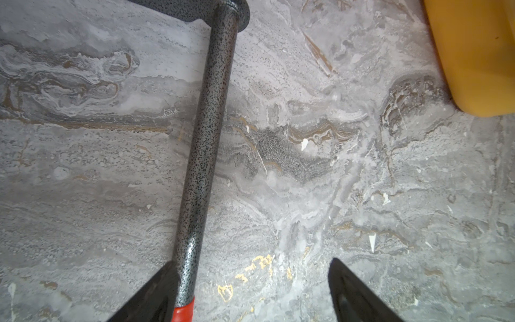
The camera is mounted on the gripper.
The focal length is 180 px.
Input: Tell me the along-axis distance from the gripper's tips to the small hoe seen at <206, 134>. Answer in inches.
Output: About 2.9 in.
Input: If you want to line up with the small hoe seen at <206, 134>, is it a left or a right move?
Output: Left.
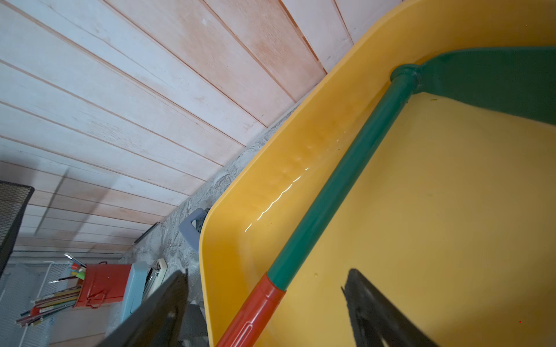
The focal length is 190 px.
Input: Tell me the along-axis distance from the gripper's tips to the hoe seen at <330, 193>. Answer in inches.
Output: About 3.6 in.
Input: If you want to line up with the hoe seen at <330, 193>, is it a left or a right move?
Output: Right.
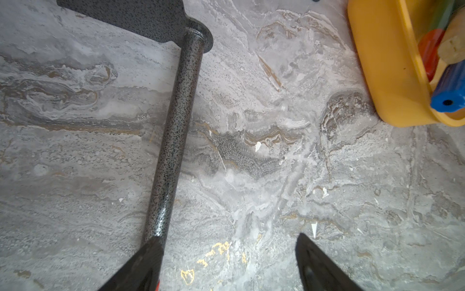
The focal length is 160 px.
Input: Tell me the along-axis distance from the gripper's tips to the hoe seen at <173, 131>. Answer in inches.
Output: About 3.1 in.
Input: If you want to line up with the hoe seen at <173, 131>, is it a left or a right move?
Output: Left.
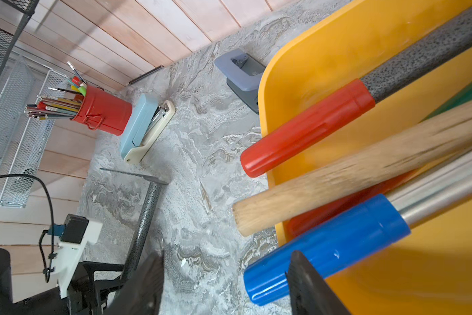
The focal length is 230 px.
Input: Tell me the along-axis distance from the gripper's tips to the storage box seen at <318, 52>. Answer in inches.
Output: About 7.6 in.
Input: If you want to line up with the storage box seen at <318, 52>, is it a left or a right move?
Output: Right.
